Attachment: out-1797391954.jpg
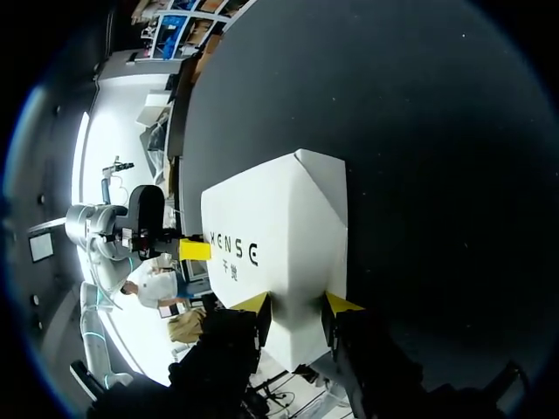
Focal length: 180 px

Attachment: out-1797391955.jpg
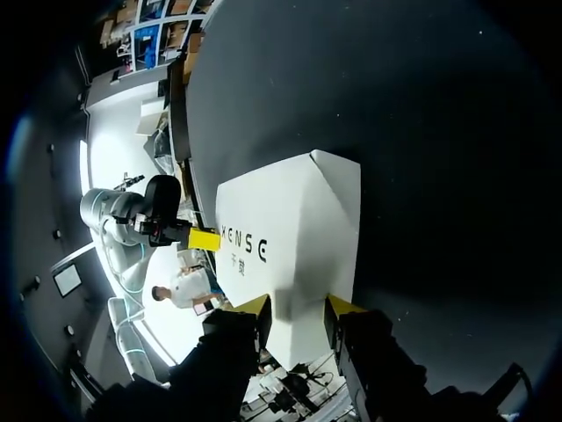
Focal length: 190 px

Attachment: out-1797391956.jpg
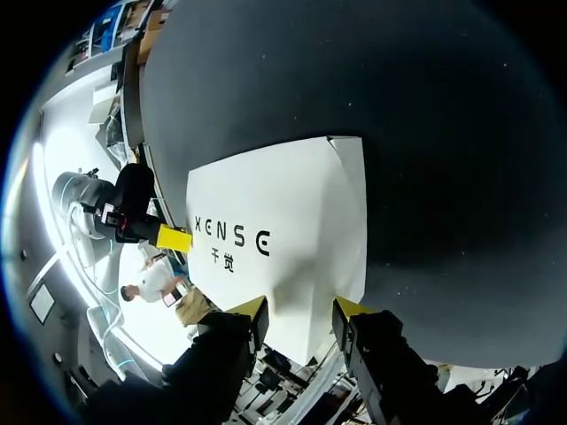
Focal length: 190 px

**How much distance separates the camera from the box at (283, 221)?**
approximately 11.1 centimeters

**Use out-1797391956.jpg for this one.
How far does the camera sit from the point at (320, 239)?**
approximately 9.7 centimeters

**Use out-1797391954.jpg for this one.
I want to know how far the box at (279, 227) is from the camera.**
approximately 10.0 centimeters

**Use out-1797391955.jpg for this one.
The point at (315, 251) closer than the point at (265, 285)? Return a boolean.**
true

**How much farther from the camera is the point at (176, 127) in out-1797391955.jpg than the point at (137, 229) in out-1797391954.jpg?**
120.4 centimeters

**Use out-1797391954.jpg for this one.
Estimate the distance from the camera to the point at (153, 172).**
approximately 224.8 centimeters

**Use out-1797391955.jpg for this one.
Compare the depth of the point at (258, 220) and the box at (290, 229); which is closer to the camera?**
the box at (290, 229)

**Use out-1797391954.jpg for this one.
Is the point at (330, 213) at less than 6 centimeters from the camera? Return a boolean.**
false

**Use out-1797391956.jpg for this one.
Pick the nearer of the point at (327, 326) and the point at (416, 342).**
the point at (327, 326)

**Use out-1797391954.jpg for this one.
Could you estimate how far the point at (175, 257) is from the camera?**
approximately 19.4 centimeters

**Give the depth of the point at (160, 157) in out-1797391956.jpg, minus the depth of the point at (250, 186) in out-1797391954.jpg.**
29.4 centimeters

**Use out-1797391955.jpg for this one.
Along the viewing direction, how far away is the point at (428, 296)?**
approximately 9.0 centimeters

